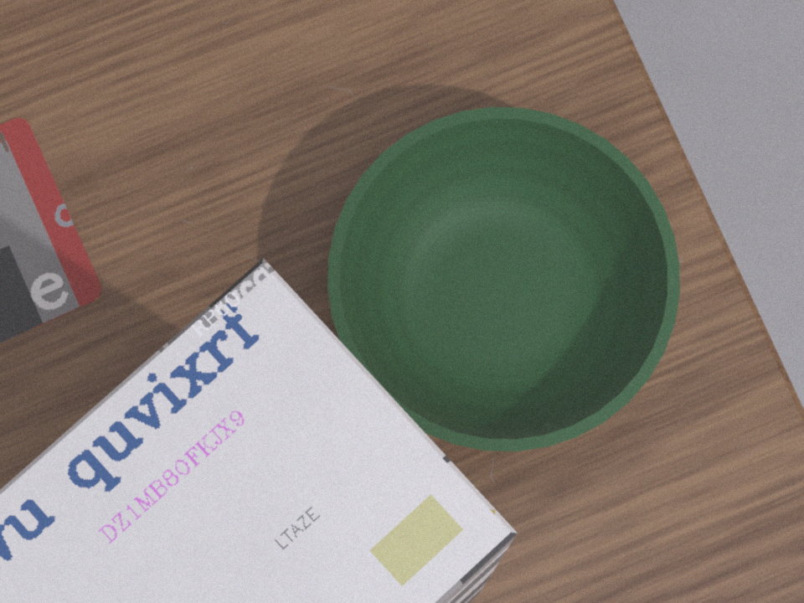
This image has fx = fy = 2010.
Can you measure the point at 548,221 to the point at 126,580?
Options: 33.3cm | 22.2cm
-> 22.2cm
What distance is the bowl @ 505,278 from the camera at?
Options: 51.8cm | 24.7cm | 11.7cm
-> 51.8cm
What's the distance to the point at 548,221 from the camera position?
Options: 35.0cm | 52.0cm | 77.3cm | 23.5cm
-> 52.0cm
